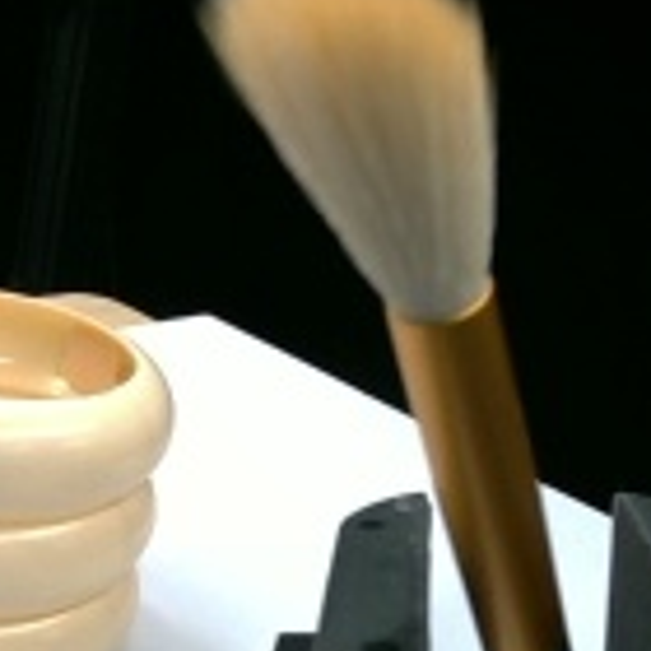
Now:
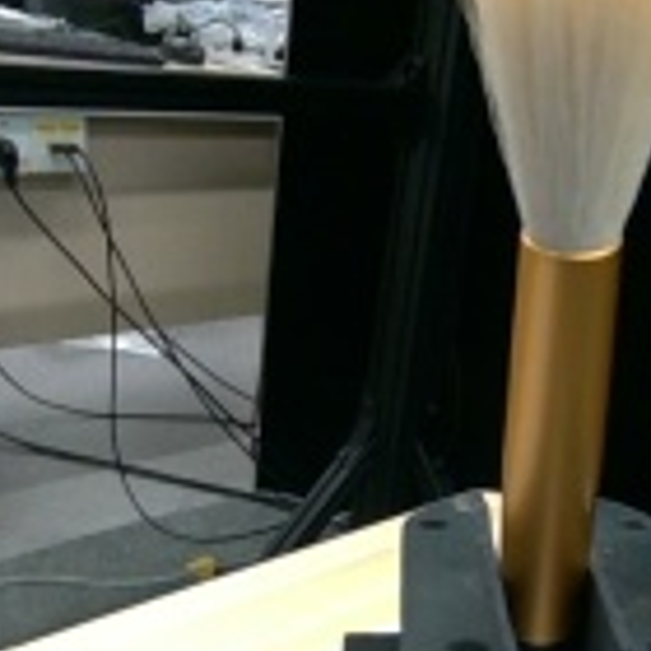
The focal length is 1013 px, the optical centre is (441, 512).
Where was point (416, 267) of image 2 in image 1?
[63, 144]
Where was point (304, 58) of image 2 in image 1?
out of view
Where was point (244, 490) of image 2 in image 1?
out of view
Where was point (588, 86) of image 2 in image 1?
moved
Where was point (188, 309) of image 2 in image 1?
out of view
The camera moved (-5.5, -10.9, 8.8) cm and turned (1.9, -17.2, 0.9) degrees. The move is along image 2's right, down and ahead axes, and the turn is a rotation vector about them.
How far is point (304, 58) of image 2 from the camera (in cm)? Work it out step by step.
In image 1: out of view, so can't triangulate
Estimated depth ≈ 123.6 cm
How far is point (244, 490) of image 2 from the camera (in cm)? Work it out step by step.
In image 1: out of view, so can't triangulate
Estimated depth ≈ 192.8 cm
